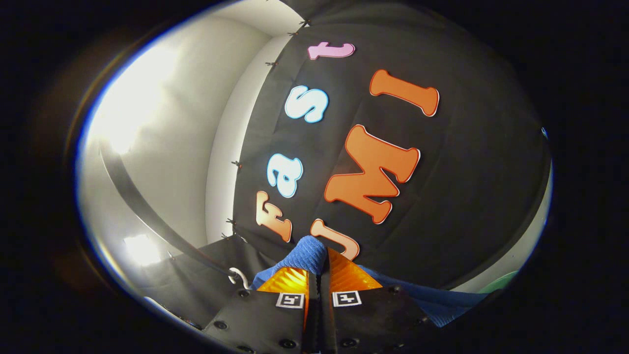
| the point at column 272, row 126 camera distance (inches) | 32 |
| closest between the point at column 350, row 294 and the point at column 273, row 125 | point at column 350, row 294 |
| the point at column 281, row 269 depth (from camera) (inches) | 4 |
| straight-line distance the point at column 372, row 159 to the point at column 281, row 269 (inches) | 22 |
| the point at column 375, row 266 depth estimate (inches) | 26 |
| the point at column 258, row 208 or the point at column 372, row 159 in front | point at column 372, row 159 |
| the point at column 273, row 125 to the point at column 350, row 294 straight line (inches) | 35 |
